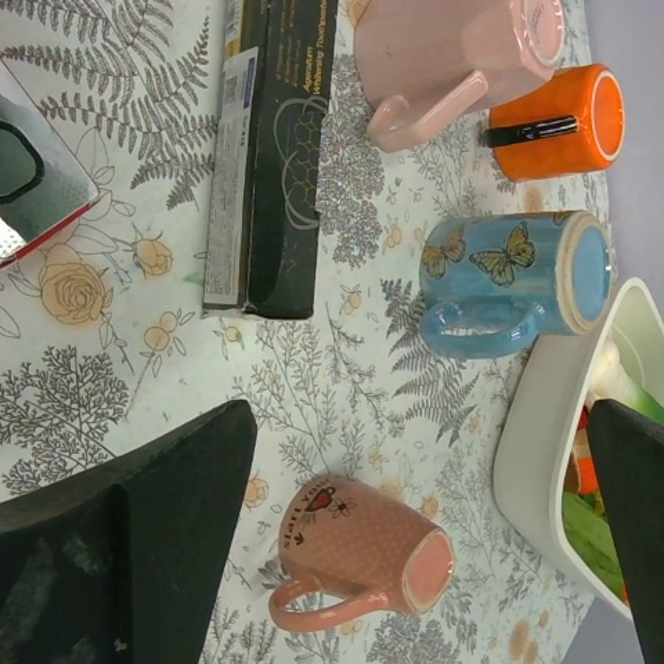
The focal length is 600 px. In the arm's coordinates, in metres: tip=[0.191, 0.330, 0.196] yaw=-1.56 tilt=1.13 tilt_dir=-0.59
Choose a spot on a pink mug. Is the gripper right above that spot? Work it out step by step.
Pink mug: pixel (367, 554)
Spot straight below the gripper: (107, 373)
Gap right in the image ≈ 0.109 m
Gap up in the image ≈ -0.102 m
Image right, in the arm's axes = (cos(yaw), sin(yaw)) = (cos(-1.56), sin(-1.56)) = (0.011, -1.000)
Image up, in the arm's axes = (-sin(yaw), cos(yaw)) = (1.000, 0.011)
Move = gap right · image right + gap up · image up = 0.109 · (0.011, -1.000) + (-0.102) · (1.000, 0.011) = (-0.101, -0.110) m
Target = tip + move = (0.191, 0.330) + (-0.101, -0.110) = (0.090, 0.220) m
Length of the move = √((-0.101)² + (-0.110)²) = 0.149 m
Lined up (within 0.02 m)? 0.149 ≥ 0.02, so no
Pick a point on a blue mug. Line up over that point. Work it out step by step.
Blue mug: pixel (518, 269)
Spot straight below the gripper: (107, 373)
Gap right in the image ≈ 0.225 m
Gap up in the image ≈ 0.056 m
Image right, in the arm's axes = (cos(yaw), sin(yaw)) = (cos(-1.56), sin(-1.56)) = (0.011, -1.000)
Image up, in the arm's axes = (-sin(yaw), cos(yaw)) = (1.000, 0.011)
Move = gap right · image right + gap up · image up = 0.225 · (0.011, -1.000) + 0.056 · (1.000, 0.011) = (0.058, -0.224) m
Target = tip + move = (0.191, 0.330) + (0.058, -0.224) = (0.249, 0.106) m
Length of the move = √(0.058² + (-0.224)²) = 0.231 m
Lined up before the move (within 0.02 m)? 0.231 ≥ 0.02, so no
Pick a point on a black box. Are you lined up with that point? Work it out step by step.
Black box: pixel (281, 31)
Spot straight below the gripper: (107, 373)
Gap right in the image ≈ 0.059 m
Gap up in the image ≈ 0.157 m
Image right, in the arm's axes = (cos(yaw), sin(yaw)) = (cos(-1.56), sin(-1.56)) = (0.011, -1.000)
Image up, in the arm's axes = (-sin(yaw), cos(yaw)) = (1.000, 0.011)
Move = gap right · image right + gap up · image up = 0.059 · (0.011, -1.000) + 0.157 · (1.000, 0.011) = (0.158, -0.057) m
Target = tip + move = (0.191, 0.330) + (0.158, -0.057) = (0.349, 0.273) m
Length of the move = √(0.158² + (-0.057)²) = 0.168 m
Lined up (within 0.02 m)? 0.168 ≥ 0.02, so no
